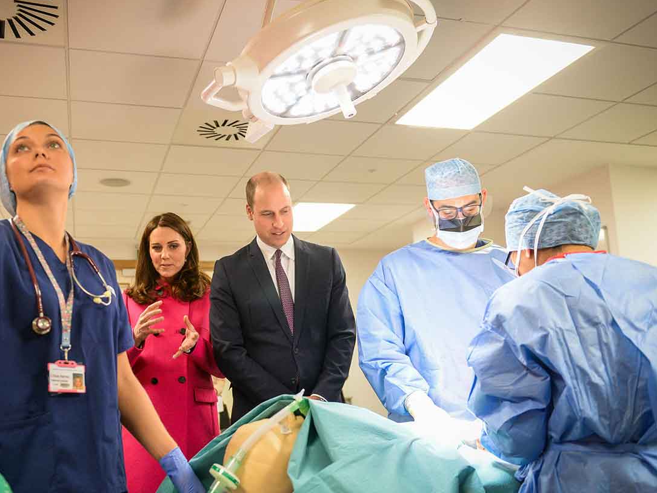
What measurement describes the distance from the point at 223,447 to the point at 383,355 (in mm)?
754

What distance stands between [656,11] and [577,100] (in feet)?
3.58

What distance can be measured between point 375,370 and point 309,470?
0.84 metres

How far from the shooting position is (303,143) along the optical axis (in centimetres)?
492

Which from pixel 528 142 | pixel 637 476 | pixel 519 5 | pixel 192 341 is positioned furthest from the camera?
pixel 528 142

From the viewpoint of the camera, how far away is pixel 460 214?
7.67ft

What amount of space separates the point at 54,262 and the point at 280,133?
3.60 meters

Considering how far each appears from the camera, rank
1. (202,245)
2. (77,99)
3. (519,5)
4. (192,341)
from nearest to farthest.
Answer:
(192,341)
(519,5)
(77,99)
(202,245)

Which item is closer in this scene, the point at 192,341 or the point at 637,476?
the point at 637,476

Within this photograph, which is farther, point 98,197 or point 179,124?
point 98,197

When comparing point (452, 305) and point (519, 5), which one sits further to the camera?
point (519, 5)

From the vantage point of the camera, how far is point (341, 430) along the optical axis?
134 cm

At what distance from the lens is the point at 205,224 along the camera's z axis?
7401 millimetres

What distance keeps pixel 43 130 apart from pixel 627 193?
224 inches

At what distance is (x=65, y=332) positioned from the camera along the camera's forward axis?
1.15 m

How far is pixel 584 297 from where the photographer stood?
145cm

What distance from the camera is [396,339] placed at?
2141mm

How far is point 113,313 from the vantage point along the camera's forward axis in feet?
4.18

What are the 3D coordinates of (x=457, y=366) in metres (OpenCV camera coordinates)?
(0.42, 0.39, 2.07)

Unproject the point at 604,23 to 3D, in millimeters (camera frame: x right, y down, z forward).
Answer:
(1481, -1197, 3501)

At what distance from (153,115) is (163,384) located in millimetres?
2509

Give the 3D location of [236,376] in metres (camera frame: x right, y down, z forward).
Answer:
(-0.31, 0.43, 2.08)

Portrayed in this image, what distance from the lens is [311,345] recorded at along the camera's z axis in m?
2.20
